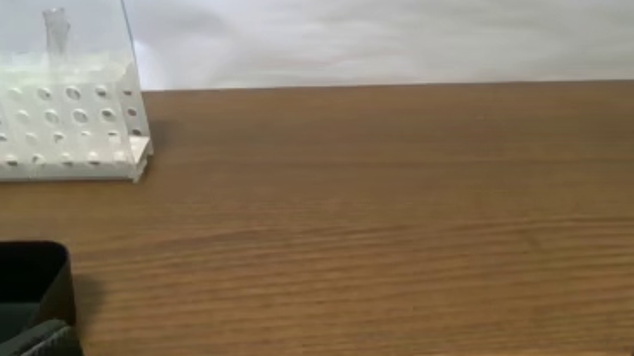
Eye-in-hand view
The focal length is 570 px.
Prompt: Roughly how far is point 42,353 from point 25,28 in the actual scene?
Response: Approximately 61 cm

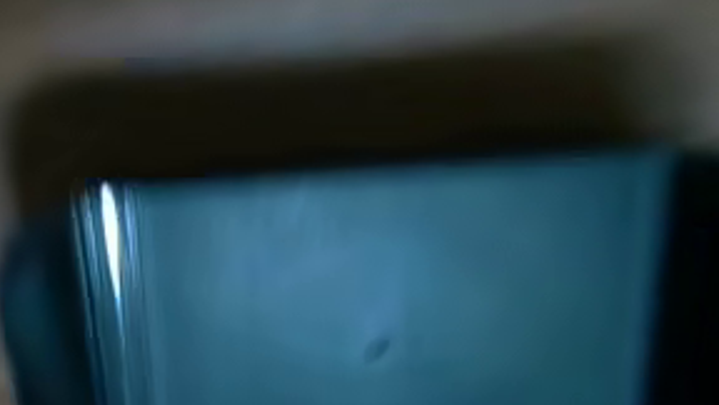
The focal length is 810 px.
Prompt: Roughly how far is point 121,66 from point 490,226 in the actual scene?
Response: Approximately 11 cm

